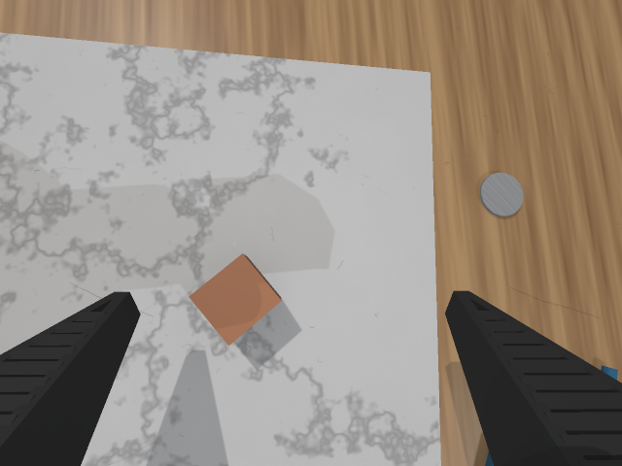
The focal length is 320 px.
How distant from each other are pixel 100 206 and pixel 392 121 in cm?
13.8

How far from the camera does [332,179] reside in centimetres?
14.8

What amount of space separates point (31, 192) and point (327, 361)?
14.4 cm

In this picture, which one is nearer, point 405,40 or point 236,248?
point 236,248

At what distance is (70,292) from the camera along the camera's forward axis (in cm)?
13.0

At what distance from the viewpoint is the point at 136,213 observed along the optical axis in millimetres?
137

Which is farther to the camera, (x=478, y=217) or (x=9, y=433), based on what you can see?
(x=478, y=217)

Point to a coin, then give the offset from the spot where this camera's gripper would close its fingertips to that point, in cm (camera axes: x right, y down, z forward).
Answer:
(501, 194), offset (9.8, -4.1, 5.2)

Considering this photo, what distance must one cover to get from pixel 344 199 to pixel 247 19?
3.93 inches

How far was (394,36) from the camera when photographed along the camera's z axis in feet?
0.531

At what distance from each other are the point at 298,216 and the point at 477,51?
12.8 cm

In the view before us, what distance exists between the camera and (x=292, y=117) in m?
0.150

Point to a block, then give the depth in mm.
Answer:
(235,298), 117 mm

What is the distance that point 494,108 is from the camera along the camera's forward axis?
0.162 m

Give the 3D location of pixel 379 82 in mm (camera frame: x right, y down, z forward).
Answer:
(34, -75, 157)

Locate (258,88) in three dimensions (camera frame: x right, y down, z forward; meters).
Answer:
(-0.025, -0.068, 0.150)

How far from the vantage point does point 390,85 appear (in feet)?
0.517

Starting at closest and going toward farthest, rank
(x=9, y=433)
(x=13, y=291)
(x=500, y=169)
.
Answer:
1. (x=9, y=433)
2. (x=13, y=291)
3. (x=500, y=169)

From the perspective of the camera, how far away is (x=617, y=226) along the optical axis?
0.528 ft
